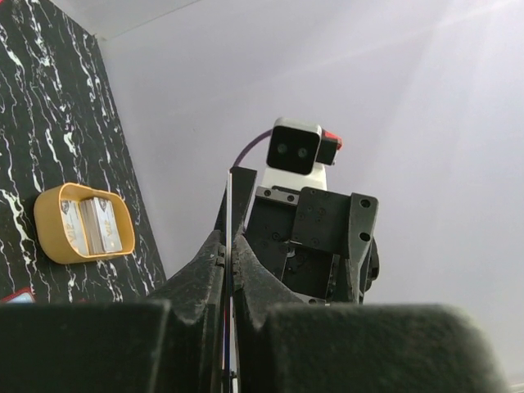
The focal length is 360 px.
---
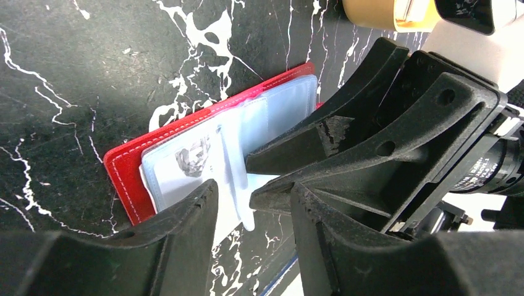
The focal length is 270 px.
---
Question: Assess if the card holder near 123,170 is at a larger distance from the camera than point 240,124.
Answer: nope

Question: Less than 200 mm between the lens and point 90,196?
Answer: yep

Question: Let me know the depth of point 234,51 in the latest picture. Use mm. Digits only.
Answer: 146

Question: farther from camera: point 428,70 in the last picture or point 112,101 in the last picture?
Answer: point 428,70 in the last picture

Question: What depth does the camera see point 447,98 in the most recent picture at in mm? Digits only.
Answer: 117

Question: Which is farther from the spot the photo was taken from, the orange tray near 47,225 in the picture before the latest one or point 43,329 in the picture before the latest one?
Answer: orange tray near 47,225 in the picture before the latest one

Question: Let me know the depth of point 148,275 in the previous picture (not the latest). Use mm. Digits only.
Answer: 691

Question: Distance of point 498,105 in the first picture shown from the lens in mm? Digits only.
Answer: 765

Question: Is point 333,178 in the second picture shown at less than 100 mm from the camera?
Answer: nope

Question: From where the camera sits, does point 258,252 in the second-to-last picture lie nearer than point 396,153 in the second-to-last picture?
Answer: yep

